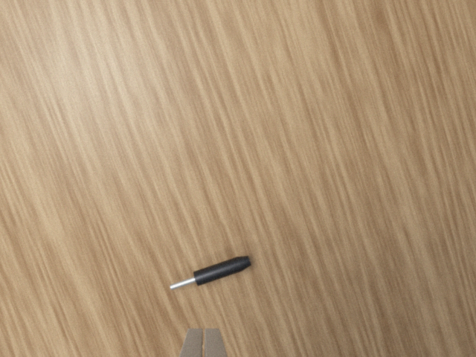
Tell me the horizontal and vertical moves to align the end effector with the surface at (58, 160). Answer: left: 9.6 centimetres, up: 6.5 centimetres
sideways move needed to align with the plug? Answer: right: 0.7 centimetres
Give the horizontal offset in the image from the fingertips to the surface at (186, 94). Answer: left: 1.2 centimetres
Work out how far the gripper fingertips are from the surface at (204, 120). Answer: 16.4 centimetres
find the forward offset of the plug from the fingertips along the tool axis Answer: 13.1 centimetres
